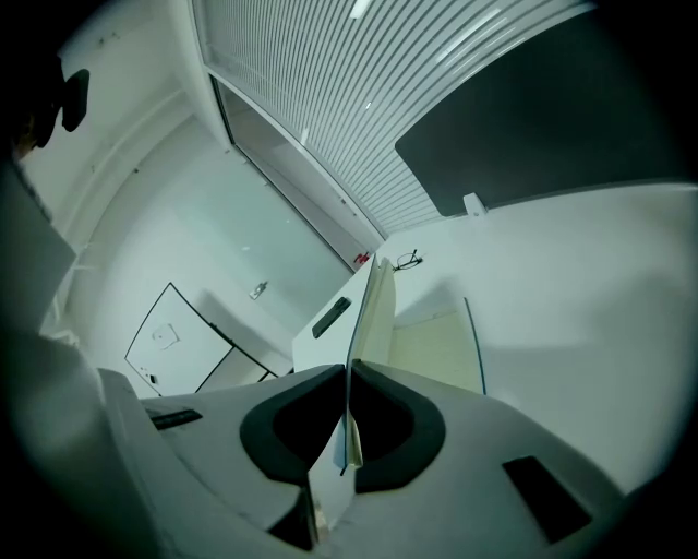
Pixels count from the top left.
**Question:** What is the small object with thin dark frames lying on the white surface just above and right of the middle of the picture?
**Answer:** It is a pair of glasses.

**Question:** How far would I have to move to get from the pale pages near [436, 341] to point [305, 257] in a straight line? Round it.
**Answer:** 151 cm.

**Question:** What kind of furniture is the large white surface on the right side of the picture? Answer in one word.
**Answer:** Table

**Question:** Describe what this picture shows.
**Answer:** A fisheye view shows a gripper with dark fingertips holding the edge of a book or folder with pale yellowish pages over a white table, with a pair of glasses and a dark screen nearby.

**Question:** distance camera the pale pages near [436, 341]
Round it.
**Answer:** 20 cm.

